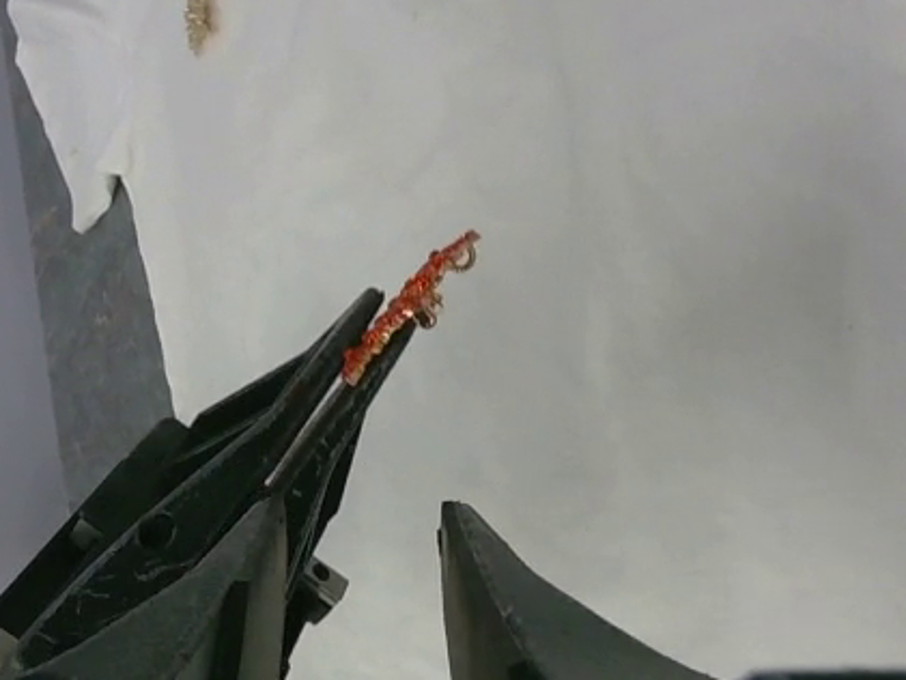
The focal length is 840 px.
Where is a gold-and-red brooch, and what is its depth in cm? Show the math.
Location: (418, 302)
Edges: (351, 384), (478, 235)
Size in the image = sqrt((478 - 351)**2 + (384 - 235)**2) = 196 px
True size ~ 4.9 cm
Distance from the camera = focal length * true size / size in the image = 840 * 4.9 / 196 = 21.0 cm
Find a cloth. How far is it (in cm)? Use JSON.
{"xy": [706, 371], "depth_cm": 30.8}
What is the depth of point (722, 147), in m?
0.29
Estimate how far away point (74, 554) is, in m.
0.23
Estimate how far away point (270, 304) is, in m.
0.50
